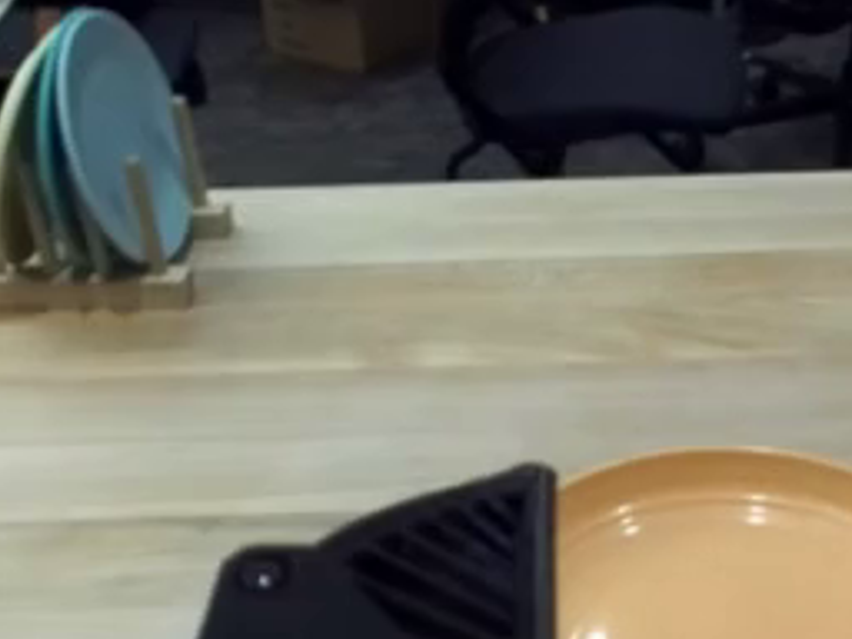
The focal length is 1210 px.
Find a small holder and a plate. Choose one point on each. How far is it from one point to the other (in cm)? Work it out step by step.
Small holder: at (38, 284), depth ≈ 56.7 cm
Plate: at (111, 78), depth ≈ 55.4 cm
Offset in the image plane ≈ 10.1 cm
Depth offset = 56.7 − 55.4 = 1.3 cm
Straight-line distance = √(offset in the image plane² + depth offset²) = √(10.1² + 1.3²) = 10.2 cm
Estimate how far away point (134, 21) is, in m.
1.402
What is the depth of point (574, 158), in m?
2.436
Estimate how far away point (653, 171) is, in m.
2.401
